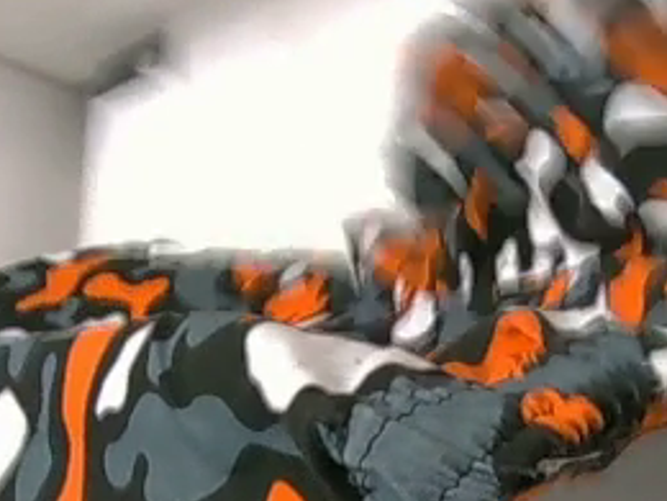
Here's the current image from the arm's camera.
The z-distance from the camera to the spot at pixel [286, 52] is 824 millimetres.
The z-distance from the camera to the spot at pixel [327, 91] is 774 millimetres.
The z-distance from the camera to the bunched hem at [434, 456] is 132 millimetres.
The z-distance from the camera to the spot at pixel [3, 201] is 967 millimetres.
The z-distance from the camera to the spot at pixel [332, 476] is 149 millimetres.
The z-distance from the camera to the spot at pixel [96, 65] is 940 millimetres.
